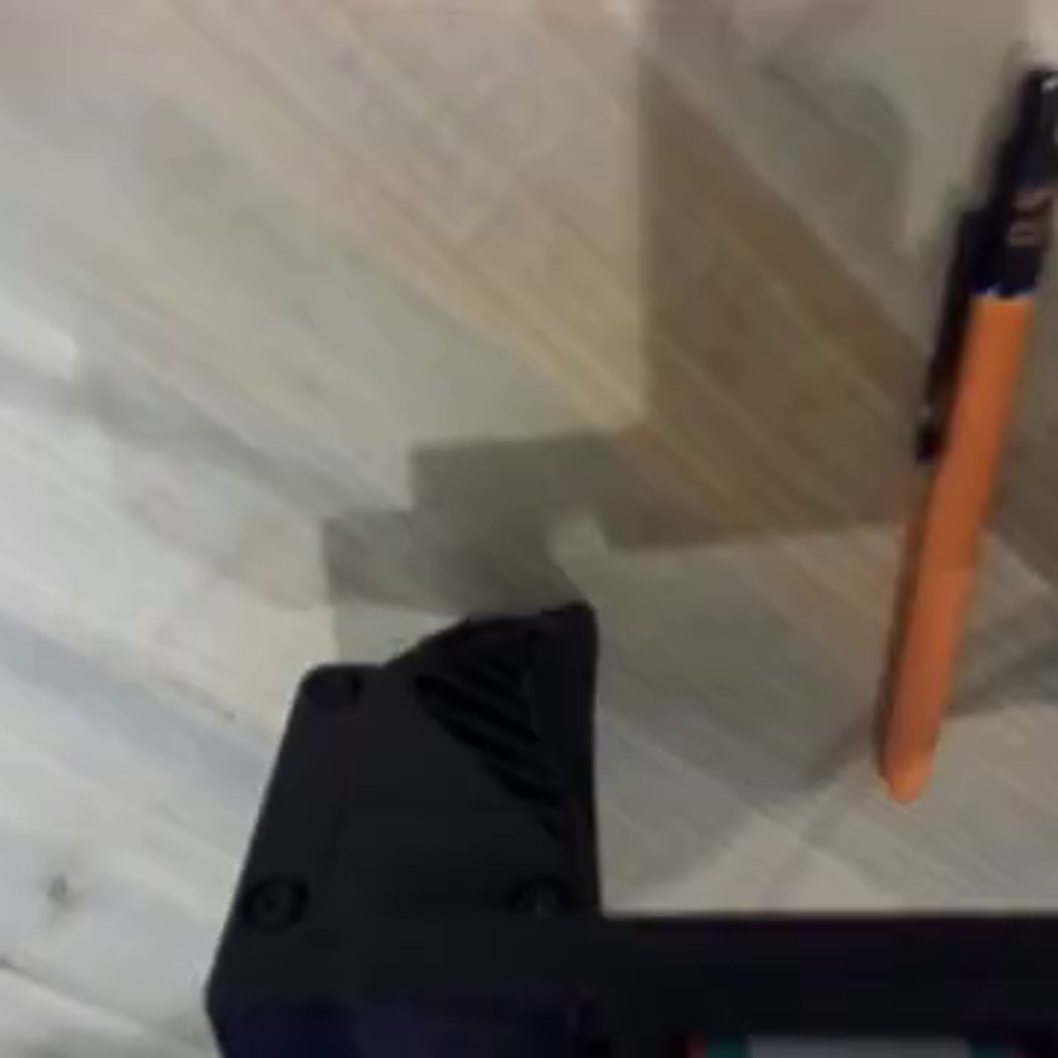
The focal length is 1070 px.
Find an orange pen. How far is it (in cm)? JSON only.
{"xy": [1006, 230], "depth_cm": 16.6}
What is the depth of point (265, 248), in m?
0.164
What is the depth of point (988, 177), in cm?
17.1
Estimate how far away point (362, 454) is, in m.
0.183
